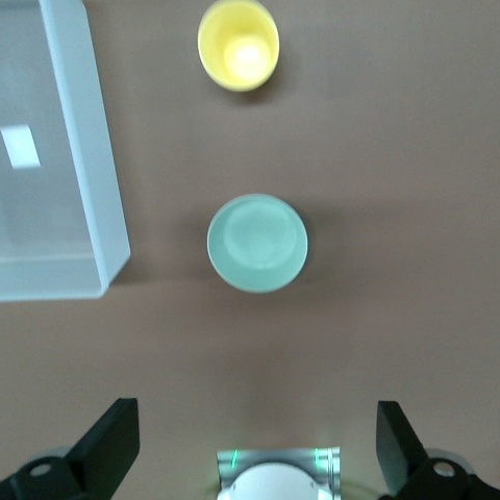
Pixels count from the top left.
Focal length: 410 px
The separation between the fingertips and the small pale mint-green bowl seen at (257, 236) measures 371 mm.
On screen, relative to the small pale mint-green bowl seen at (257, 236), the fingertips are lower.
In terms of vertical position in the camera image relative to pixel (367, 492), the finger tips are further up.
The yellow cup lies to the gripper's left.
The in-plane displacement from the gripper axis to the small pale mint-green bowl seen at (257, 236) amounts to 26 mm left and 53 mm up.
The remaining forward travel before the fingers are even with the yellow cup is 310 mm.
